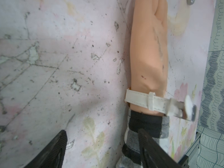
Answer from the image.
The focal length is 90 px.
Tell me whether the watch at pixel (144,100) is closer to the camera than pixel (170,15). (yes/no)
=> yes
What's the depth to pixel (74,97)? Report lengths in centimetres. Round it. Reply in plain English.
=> Along the camera's viewing axis, pixel (74,97) is 10 cm out.
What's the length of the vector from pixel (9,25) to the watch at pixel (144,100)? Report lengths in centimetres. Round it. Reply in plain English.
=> From pixel (9,25) to the watch at pixel (144,100) it is 14 cm.
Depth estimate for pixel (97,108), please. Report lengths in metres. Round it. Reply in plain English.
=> Along the camera's viewing axis, pixel (97,108) is 0.12 m out.
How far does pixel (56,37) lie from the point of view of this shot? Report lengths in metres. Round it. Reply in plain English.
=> Relative to the camera, pixel (56,37) sits at a depth of 0.08 m.
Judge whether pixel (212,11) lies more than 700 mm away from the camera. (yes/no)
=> no
